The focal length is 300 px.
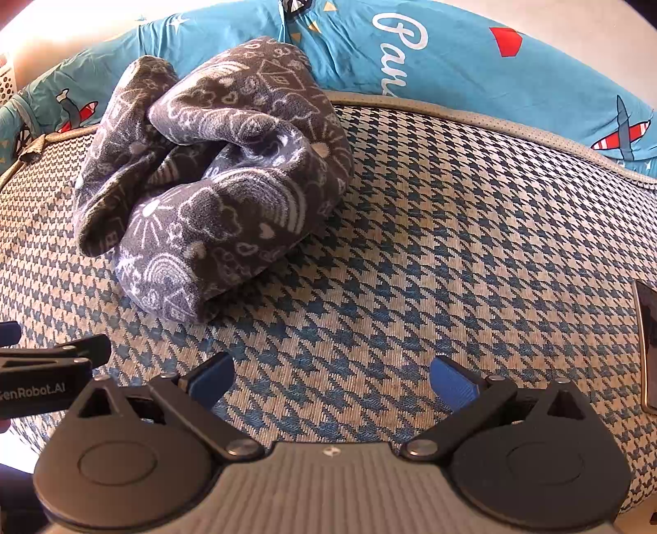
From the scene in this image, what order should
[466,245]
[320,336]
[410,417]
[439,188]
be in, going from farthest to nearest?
[439,188] → [466,245] → [320,336] → [410,417]

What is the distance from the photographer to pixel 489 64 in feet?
1.090

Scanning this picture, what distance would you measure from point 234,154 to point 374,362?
0.676 ft

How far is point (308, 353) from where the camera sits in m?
0.209

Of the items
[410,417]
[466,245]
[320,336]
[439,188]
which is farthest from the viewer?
[439,188]

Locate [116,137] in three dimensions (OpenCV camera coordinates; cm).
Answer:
(-18.8, -13.2, 19.8)

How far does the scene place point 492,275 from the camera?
24.6 cm

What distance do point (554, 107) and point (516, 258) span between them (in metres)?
0.354

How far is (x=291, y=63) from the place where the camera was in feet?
0.775

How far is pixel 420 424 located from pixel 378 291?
0.351ft

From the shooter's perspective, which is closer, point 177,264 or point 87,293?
point 177,264

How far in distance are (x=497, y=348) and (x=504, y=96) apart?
0.410 meters

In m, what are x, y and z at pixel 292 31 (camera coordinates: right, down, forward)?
(-0.056, -0.377, 0.334)

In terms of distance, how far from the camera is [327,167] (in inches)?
8.22

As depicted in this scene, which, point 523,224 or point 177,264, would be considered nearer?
point 177,264

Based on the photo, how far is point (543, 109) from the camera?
35.4cm

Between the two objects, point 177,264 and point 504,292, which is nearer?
point 177,264

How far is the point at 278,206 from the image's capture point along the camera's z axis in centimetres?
19.6

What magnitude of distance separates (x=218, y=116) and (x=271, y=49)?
0.415ft

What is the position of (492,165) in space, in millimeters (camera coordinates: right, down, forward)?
(201, -150, 321)

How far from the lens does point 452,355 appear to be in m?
0.206

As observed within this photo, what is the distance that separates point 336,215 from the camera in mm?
279

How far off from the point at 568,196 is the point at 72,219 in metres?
0.650
